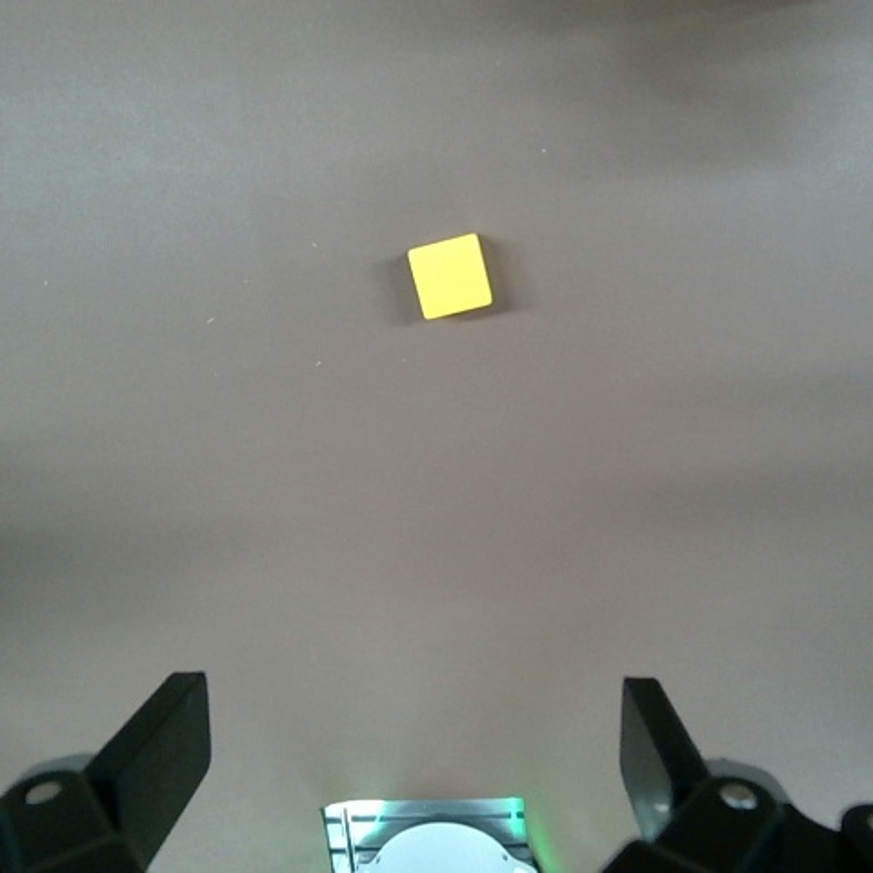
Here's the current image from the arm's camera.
Measure the width of the yellow block from the image. Tell me briefly. I'd say 4.8cm.
The yellow block — depth? Tell me briefly. That's 49.1cm.
